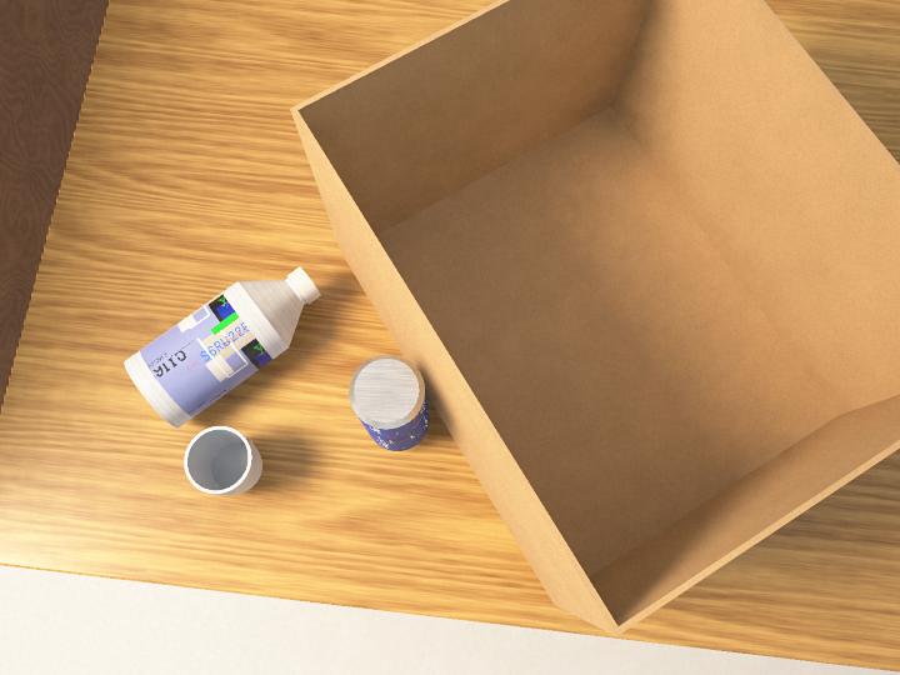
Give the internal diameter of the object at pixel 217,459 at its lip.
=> 1.8in.
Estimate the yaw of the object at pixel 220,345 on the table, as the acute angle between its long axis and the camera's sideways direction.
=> 38 deg.
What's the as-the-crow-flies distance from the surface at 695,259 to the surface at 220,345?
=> 16.5in.
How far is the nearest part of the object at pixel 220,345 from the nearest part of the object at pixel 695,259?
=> 1.4in.
